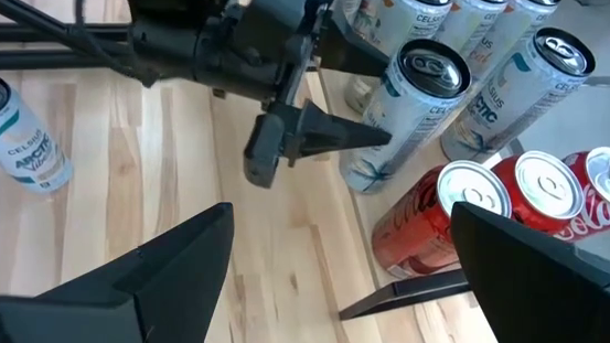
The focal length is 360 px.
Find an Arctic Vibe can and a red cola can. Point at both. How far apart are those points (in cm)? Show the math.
Arctic Vibe can: pixel (425, 81), depth ≈ 24.2 cm
Red cola can: pixel (541, 182), depth ≈ 25.8 cm
Gap across the image ≈ 11.4 cm
Depth gap = 25.8 - 24.2 = 1.6 cm
Distance = sqrt(gap across the image^2 + depth gap^2) = sqrt(11.4^2 + 1.6^2) = 11.5 cm
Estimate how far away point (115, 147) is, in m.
0.488
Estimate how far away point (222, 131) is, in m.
0.536
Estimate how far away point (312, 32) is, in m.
0.290
